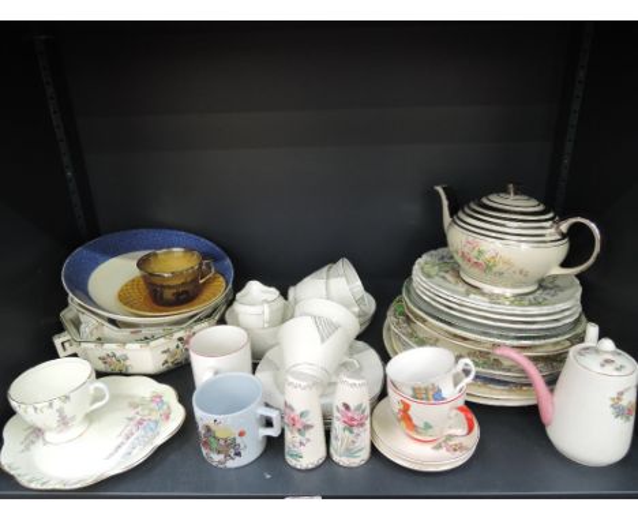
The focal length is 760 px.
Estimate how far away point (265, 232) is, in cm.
123.4
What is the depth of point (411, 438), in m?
0.907
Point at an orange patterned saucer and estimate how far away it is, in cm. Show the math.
Position in the image: (150, 308)
Opposite edges: (119, 300), (222, 293)
Apparent span = √((222 − 119)² + (300 − 293)²) = 103 px
Real span ≈ 15.2 cm
Distance = focal length × real span ÷ apparent span = 760 × 15.2 ÷ 103 = 112.2 cm
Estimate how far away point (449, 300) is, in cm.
99.0
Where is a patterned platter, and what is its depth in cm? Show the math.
Position in the image: (484, 330)
Opposite edges: (406, 310), (582, 329)
Apparent span = √((582 − 406)² + (329 − 310)²) = 177 px
Real span ≈ 22.5 cm
Distance = focal length × real span ÷ apparent span = 760 × 22.5 ÷ 177 = 96.6 cm
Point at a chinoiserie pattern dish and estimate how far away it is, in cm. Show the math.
Position in the image: (130, 306)
Opposite edges: (53, 337), (232, 273)
Apparent span = √((232 − 53)² + (337 − 273)²) = 190 px
Real span ≈ 26.6 cm
Distance = focal length × real span ÷ apparent span = 760 × 26.6 ÷ 190 = 106.4 cm
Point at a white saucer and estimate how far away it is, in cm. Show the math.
Position in the image: (355, 352)
Opposite edges: (261, 381), (382, 370)
Apparent span = √((382 − 261)² + (381 − 370)²) = 121 px
Real span ≈ 16.2 cm
Distance = focal length × real span ÷ apparent span = 760 × 16.2 ÷ 121 = 101.8 cm
